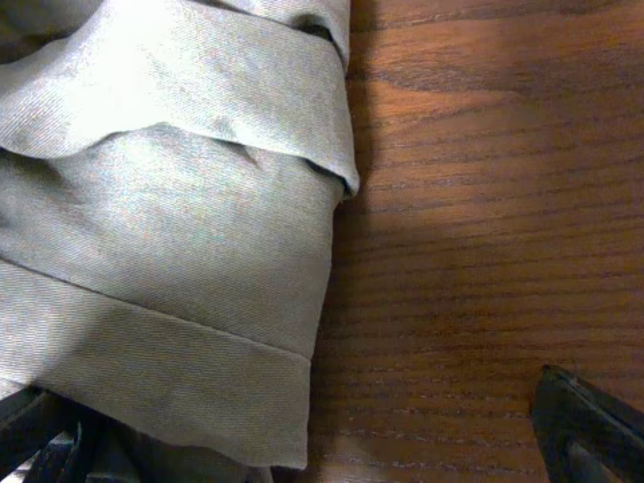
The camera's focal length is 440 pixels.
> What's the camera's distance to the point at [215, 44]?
8.9cm
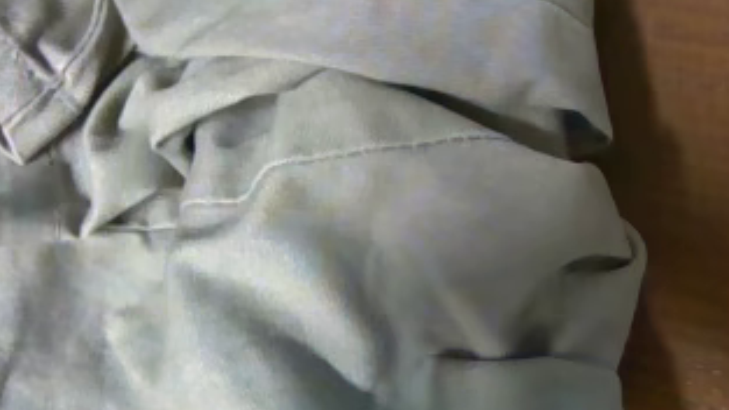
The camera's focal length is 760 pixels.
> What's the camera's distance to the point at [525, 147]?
15.3cm
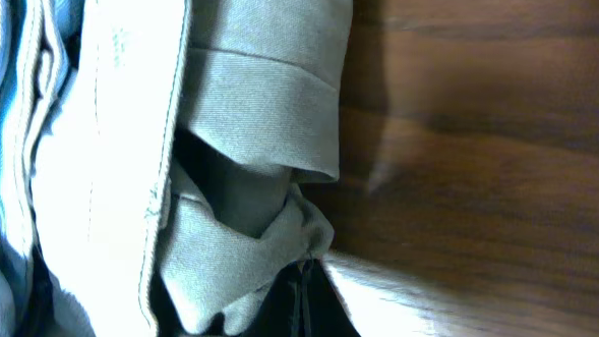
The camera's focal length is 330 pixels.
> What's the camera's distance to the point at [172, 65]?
6.7cm
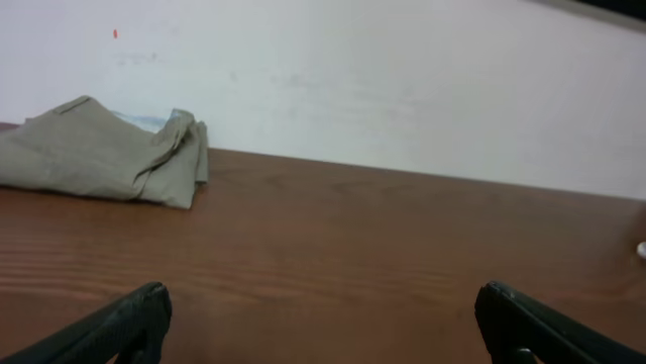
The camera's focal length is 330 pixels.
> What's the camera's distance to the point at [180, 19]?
49.8cm
